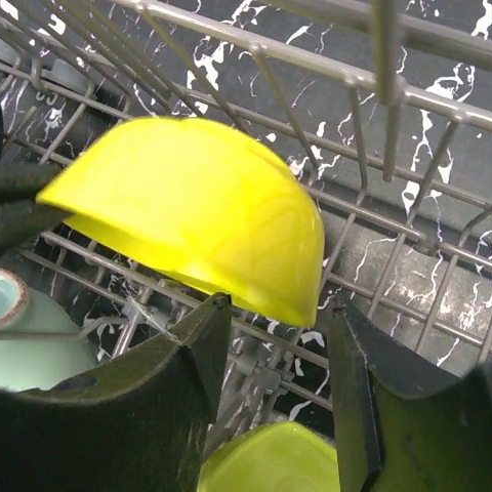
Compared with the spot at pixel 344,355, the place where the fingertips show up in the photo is higher.
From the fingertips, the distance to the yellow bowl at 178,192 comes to 4.8 cm.
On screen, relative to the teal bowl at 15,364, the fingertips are higher.
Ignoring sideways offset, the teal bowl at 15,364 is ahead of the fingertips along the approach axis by 0.7 cm.
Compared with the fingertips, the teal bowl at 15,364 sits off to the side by 11.9 cm to the left.
